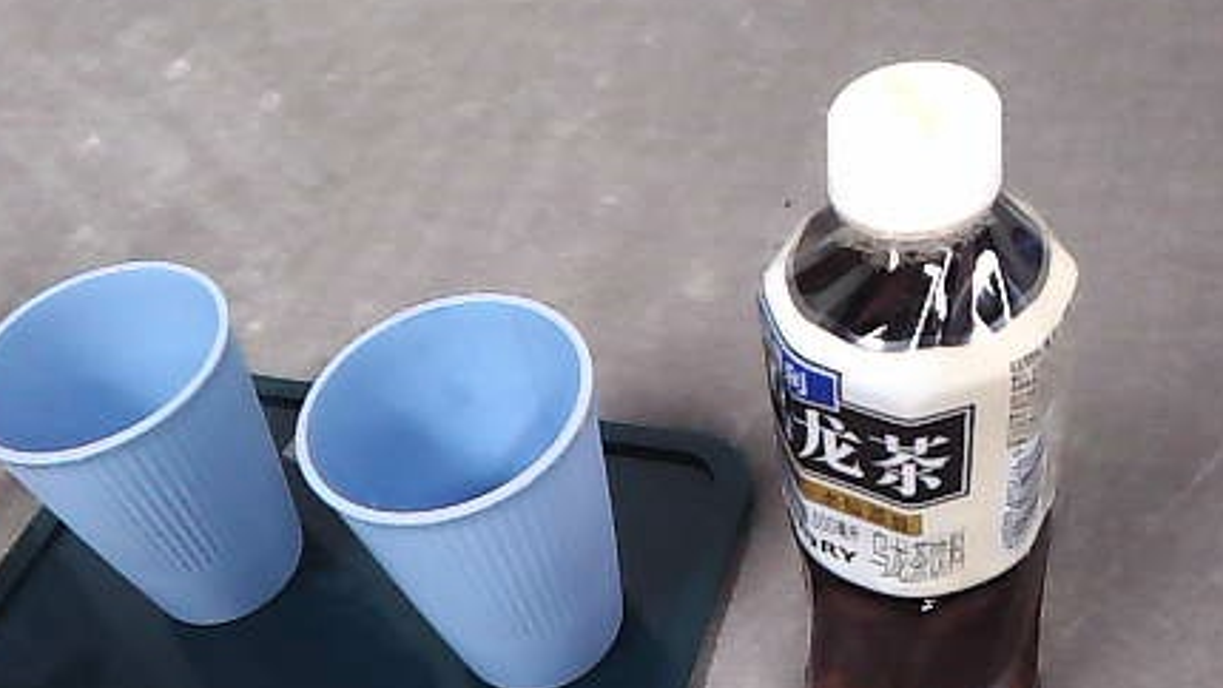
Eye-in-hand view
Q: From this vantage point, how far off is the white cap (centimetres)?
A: 22.8 cm
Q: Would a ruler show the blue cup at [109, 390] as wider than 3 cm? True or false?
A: true
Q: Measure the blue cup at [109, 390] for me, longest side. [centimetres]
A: 11.7 cm
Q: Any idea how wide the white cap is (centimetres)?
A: 2.9 cm
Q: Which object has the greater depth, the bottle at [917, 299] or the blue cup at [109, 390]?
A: the blue cup
